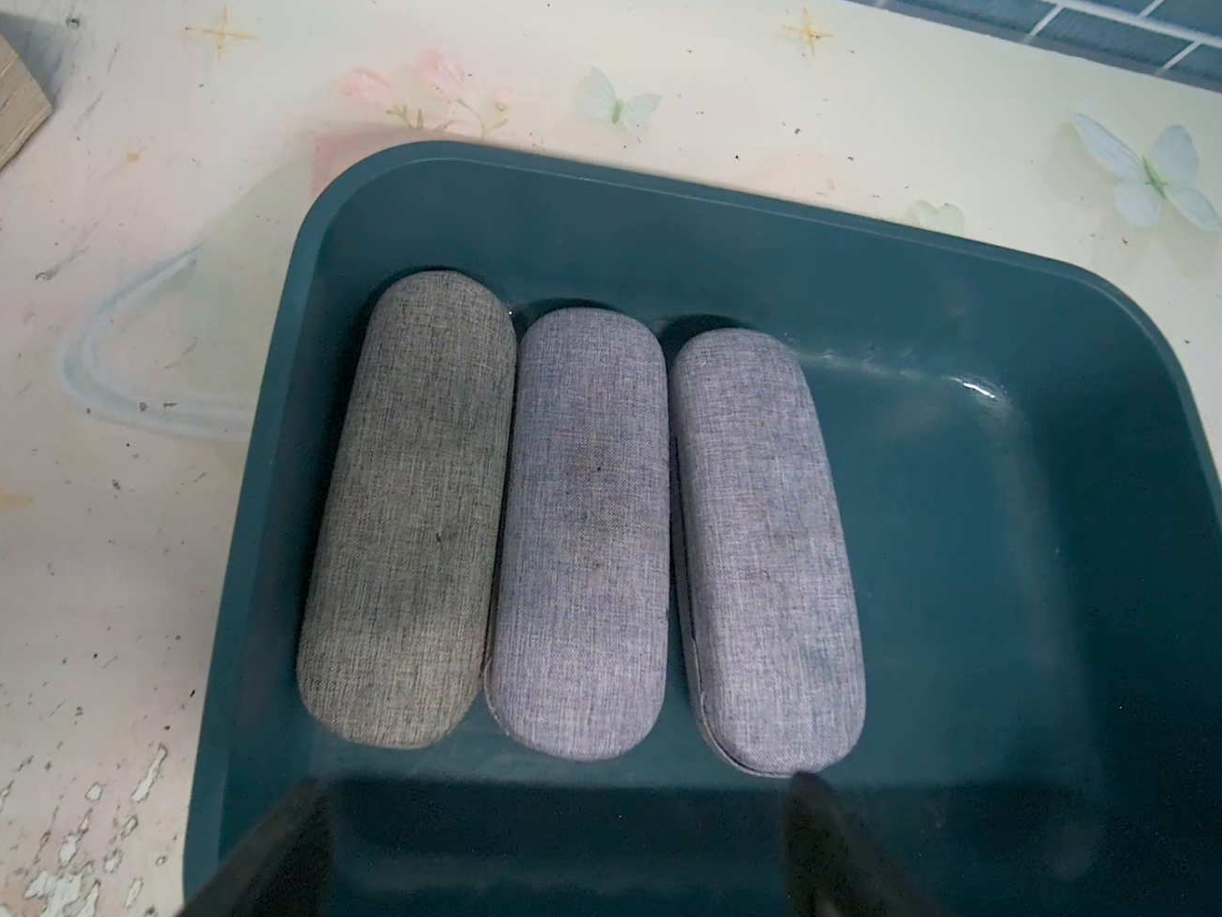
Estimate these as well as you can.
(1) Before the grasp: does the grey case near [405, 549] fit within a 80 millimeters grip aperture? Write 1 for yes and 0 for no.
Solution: 1
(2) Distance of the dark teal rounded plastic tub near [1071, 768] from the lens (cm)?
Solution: 26.1 centimeters
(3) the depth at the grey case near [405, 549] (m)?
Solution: 0.209 meters
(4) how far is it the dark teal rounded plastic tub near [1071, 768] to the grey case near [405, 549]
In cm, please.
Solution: 28.6 centimeters
